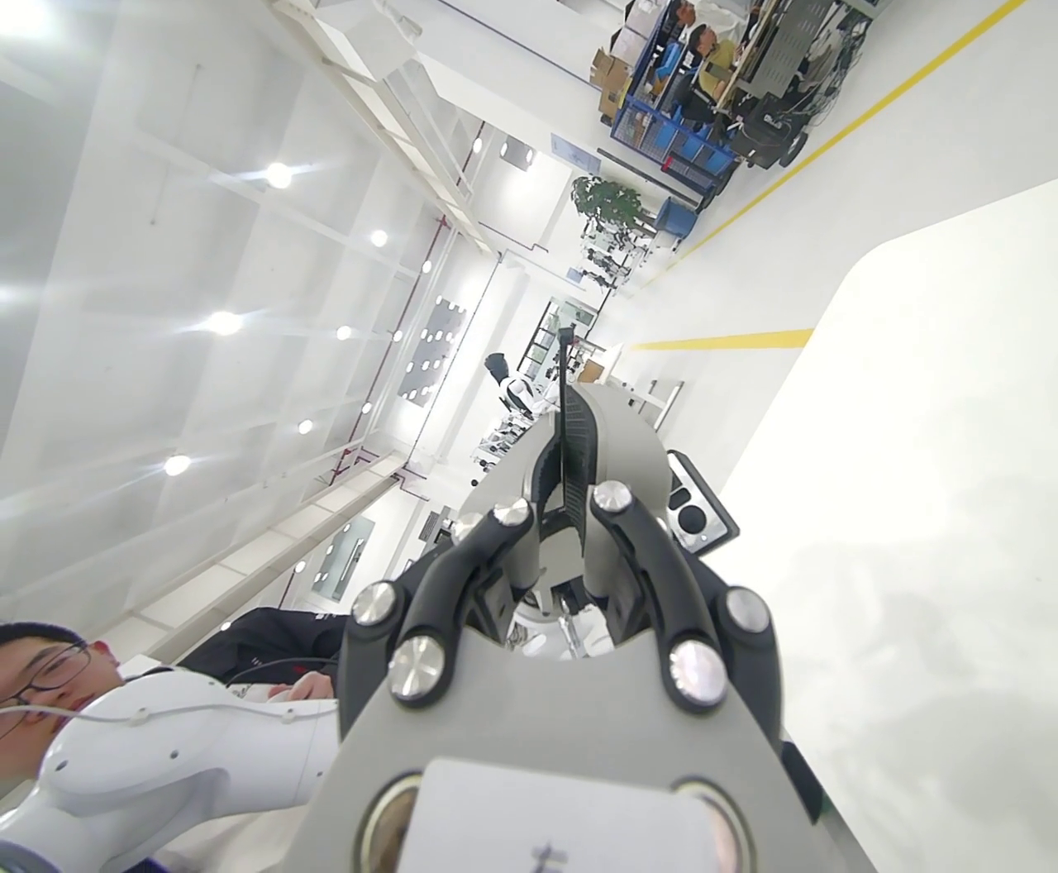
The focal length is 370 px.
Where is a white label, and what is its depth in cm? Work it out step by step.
Position in the image: (479, 817)
Opposite edges: (412, 815), (708, 815)
Apparent size = 708 - 412 = 296 px
True size: about 3.6 cm
Depth = focal length * true size / apparent size = 370 * 3.6 / 296 = 4.5 cm
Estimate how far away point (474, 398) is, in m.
7.038
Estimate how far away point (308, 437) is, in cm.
555.3
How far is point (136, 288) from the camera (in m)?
3.087
